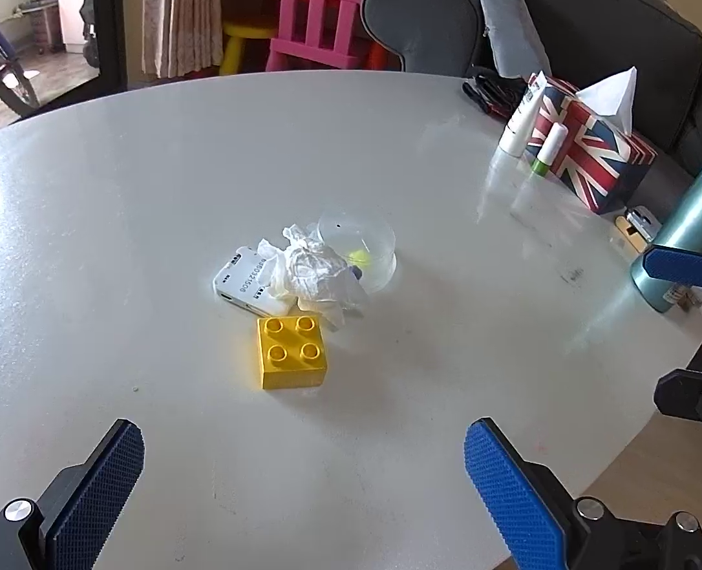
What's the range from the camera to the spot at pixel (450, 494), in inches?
Approximately 6.9 in.
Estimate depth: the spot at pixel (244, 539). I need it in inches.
Approximately 5.6 in.
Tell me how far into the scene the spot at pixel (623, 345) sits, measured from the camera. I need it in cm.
Approximately 27.6 cm.
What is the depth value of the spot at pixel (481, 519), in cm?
Approximately 17.0 cm.
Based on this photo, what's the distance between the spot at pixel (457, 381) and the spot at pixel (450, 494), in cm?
Approximately 6.7 cm.
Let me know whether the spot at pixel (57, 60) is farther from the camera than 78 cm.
Yes.
